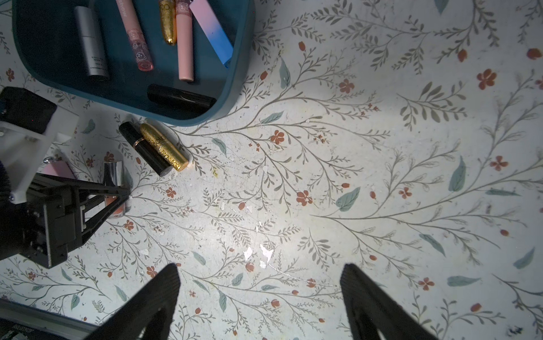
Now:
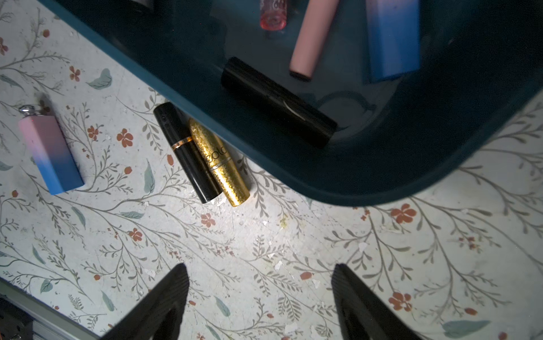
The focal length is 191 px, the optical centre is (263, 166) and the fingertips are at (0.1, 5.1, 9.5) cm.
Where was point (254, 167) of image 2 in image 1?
[186, 143]
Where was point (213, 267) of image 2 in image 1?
[183, 227]
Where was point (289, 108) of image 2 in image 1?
[184, 98]
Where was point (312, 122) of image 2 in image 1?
[198, 101]
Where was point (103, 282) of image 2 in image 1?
[114, 276]
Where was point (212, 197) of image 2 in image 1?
[163, 169]
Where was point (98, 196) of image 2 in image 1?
[99, 205]
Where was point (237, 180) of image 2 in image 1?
[176, 153]
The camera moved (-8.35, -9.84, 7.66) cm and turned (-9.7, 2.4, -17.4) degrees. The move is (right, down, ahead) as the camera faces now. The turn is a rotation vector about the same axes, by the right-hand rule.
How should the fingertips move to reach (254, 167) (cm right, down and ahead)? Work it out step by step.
In image 1: (186, 143)
Lens distortion: small
Corrected for the turn = (186, 143) rotated by (9.7, -2.4, 17.4) degrees = (189, 84)
Disparity in y = 84 - 167 = -83 px
Pixels from centre = 84 - 166 = -82 px
Depth = (focal length * move down - pixels from centre * move ahead) / disparity = (191 * (-9.84) - (-82) * 7.66) / (-83) = (-1879.44 - (-628.12)) / (-83) = -1251.32 / (-83) = 15.1 cm
Right of the camera = (x - centre x) * depth / focal length = (254 - 263) * 15.1 / 191 = -0.7 cm
Down from the camera = (y - centre y) * depth / focal length = (167 - 166) * 15.1 / 191 = 0.1 cm
Offset = (right, down, depth) - fingertips = (-0.7, 0.1, 15.1) - (0.1, 5.1, 9.5) = (-0.8, -5.0, 5.6) cm
Between the fingers? no
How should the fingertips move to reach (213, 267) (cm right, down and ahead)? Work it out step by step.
In image 1: (183, 227)
Lens distortion: small
Corrected for the turn = (183, 227) rotated by (9.7, -2.4, 17.4) degrees = (166, 167)
Disparity in y = 167 - 267 = -100 px
Pixels from centre = 167 - 166 = 1 px
Depth = (focal length * move down - pixels from centre * move ahead) / disparity = (191 * (-9.84) - 1 * 7.66) / (-100) = (-1879.44 - 7.66) / (-100) = -1887.1 / (-100) = 18.9 cm
Right of the camera ~ -5.0 cm
Down from the camera ~ 9.3 cm
Offset = (right, down, depth) - fingertips = (-5.0, 9.3, 18.9) - (0.1, 5.1, 9.5) = (-5.1, 4.2, 9.4) cm
Between the fingers? no
